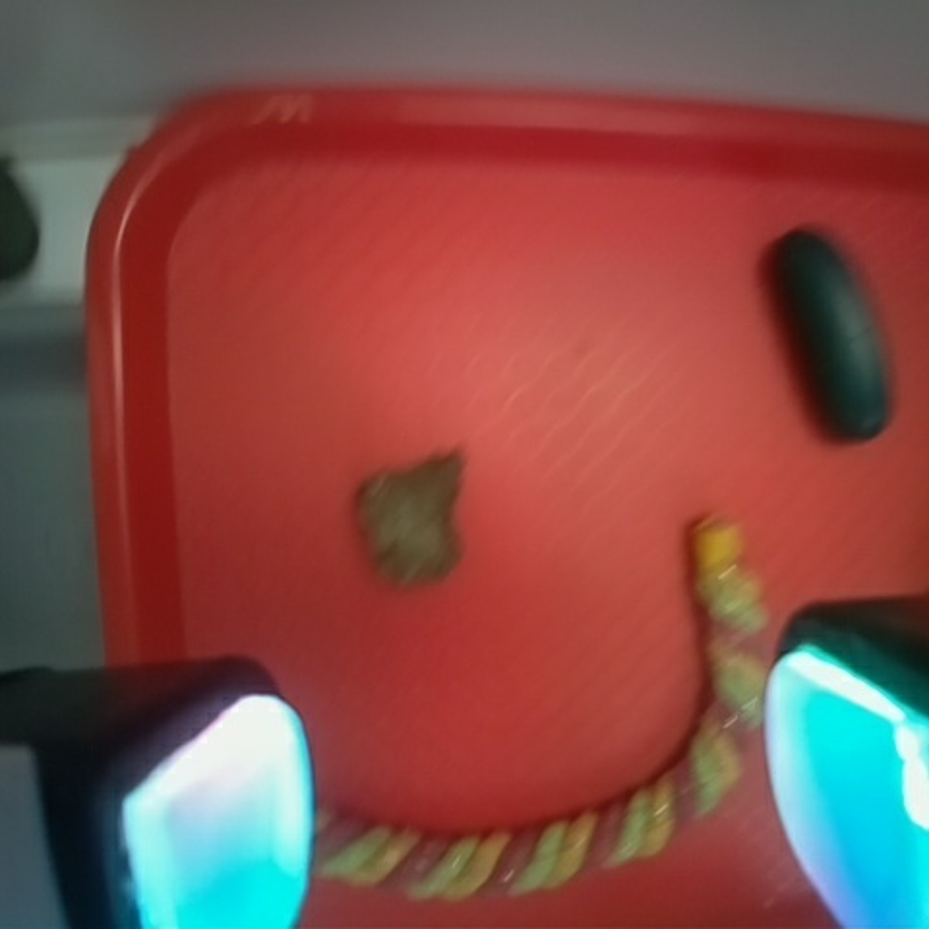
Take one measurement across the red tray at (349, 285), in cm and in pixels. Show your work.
Real size ~ 21.7 cm
Edge pixels: (640, 101), (640, 779)
Size in pixels = 779 - 101 = 678 px
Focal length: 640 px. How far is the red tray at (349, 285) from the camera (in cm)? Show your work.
Distance = focal length * real size / size in pixels = 640 * 21.7 / 678 = 20.5 cm
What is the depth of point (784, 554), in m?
0.215
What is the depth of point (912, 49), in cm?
16.8
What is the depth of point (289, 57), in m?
0.169
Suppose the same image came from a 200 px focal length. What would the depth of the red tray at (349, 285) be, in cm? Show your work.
Distance = focal length * real size / size in pixels = 200 * 21.7 / 678 = 6.4 cm
